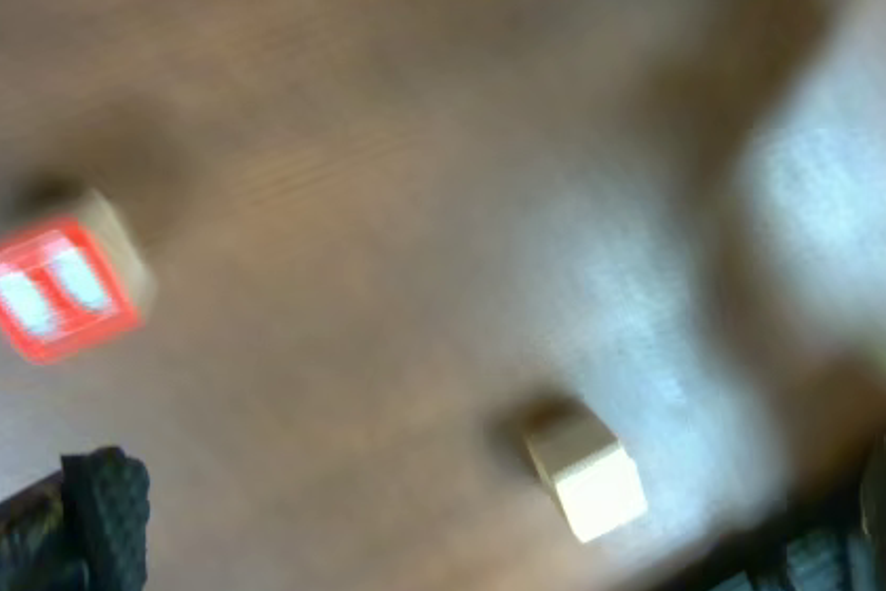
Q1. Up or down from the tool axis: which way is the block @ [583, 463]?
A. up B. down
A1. B

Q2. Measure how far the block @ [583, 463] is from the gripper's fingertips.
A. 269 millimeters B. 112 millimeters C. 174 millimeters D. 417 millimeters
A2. C

